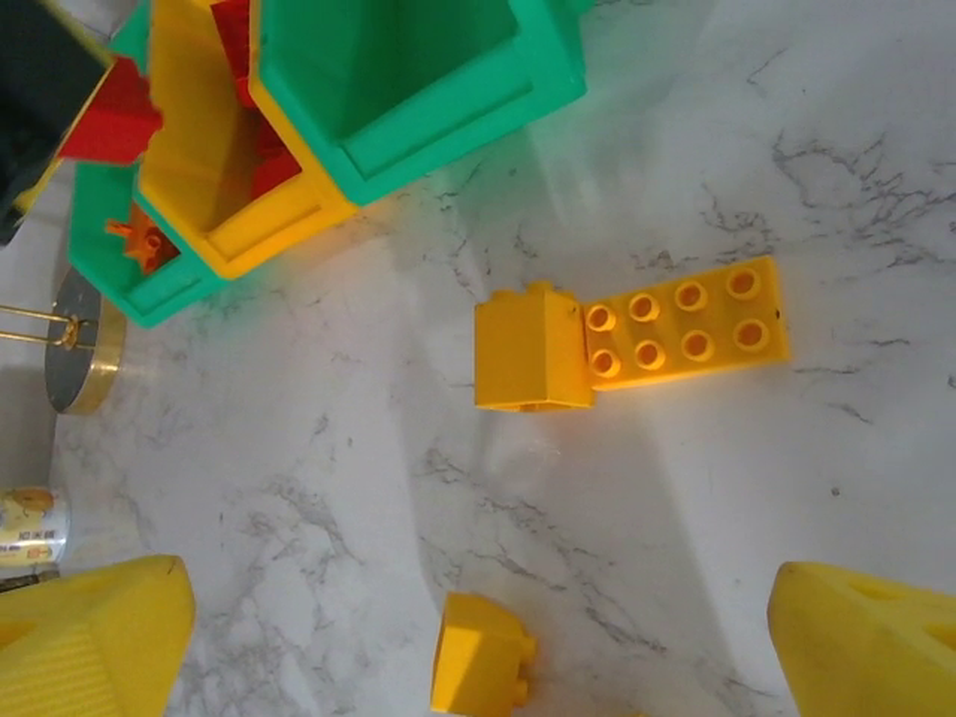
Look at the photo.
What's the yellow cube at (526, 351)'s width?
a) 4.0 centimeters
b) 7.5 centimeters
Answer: a
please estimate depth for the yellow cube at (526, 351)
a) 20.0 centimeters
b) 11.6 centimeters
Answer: a
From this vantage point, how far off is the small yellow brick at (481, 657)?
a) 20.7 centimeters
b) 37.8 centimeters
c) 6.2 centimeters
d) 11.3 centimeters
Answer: a
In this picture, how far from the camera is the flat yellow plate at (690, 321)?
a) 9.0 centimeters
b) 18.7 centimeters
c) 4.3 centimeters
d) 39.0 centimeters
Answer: b
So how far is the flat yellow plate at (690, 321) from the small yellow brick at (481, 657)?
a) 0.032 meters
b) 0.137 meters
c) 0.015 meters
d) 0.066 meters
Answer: b
